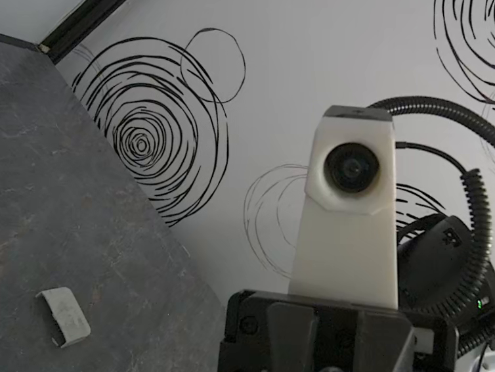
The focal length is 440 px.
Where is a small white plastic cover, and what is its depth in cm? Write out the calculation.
Location: (64, 318)
Edge pixels: (54, 288), (78, 341)
Size in pixels = √((78 − 54)² + (341 − 288)²) = 58 px
Real size ≈ 5.5 cm
Depth = focal length × real size ÷ size in pixels = 440 × 5.5 ÷ 58 = 41.7 cm
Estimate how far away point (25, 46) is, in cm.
71.0
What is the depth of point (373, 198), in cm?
17.8
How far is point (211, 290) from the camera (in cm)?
75.0
